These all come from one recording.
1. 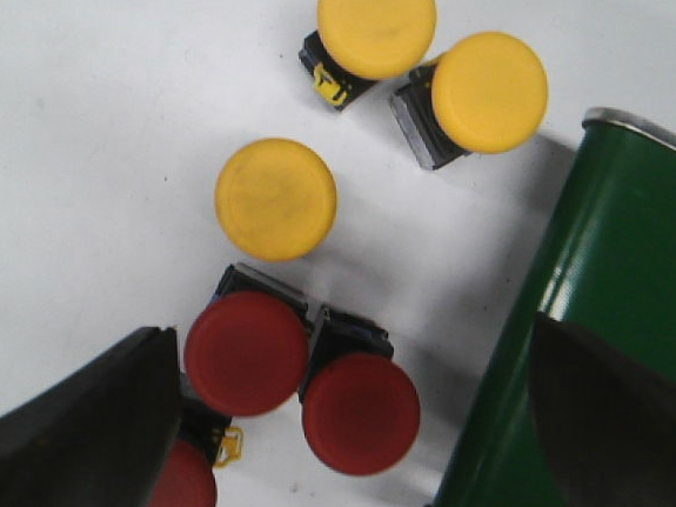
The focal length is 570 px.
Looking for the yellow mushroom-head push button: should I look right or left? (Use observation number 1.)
right
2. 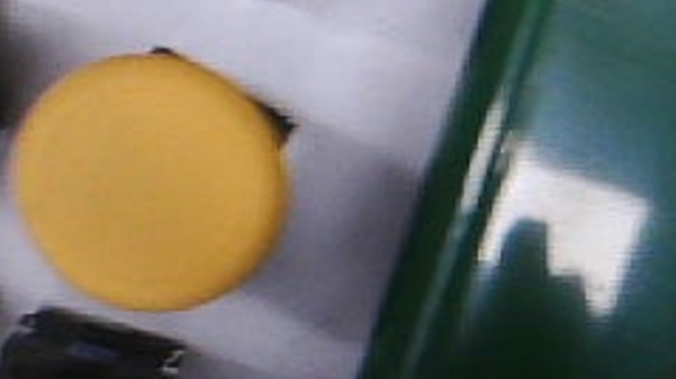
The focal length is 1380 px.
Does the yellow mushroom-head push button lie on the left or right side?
left
